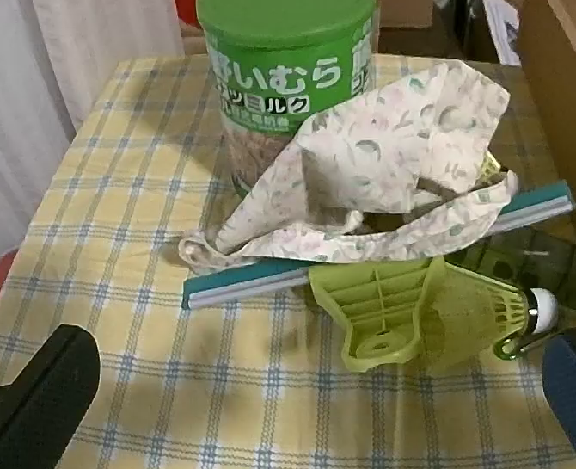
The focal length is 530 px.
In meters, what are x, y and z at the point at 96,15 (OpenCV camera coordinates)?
(-0.202, -0.221, 0.492)

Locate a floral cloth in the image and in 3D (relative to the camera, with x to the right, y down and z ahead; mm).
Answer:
[391, 158], at (52, -37, 259)

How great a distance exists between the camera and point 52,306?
0.299 meters

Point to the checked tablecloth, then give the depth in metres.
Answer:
(237, 399), 0.252 metres

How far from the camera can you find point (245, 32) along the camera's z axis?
248 millimetres

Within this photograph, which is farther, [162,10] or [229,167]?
[162,10]

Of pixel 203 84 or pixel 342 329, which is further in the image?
pixel 203 84

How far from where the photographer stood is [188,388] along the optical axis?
0.258 metres

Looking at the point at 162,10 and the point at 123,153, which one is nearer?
the point at 123,153

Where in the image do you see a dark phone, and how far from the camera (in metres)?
(546,266), 0.276 metres

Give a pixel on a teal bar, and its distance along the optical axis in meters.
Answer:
(252, 282), 0.286 meters

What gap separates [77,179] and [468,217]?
0.878 ft

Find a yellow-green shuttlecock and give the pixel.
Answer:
[481,313]

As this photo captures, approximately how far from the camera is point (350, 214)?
292 mm

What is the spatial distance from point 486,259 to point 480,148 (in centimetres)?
6.3

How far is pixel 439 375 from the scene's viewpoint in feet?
0.812

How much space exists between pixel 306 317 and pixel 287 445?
0.229 ft

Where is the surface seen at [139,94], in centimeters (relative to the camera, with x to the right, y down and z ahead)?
(-12.5, -11.4, 41.9)

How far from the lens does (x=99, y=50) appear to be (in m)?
0.489

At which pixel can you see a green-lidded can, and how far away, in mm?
(286, 55), 254 mm

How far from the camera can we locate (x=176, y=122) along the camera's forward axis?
390mm

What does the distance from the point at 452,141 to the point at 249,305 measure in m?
0.139

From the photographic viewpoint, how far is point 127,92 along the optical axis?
0.423 meters
